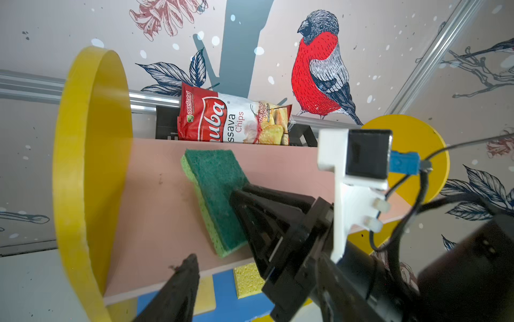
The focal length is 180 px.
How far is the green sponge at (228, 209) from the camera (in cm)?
21.0
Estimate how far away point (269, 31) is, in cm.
41.6
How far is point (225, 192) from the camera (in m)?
0.212
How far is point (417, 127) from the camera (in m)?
0.359
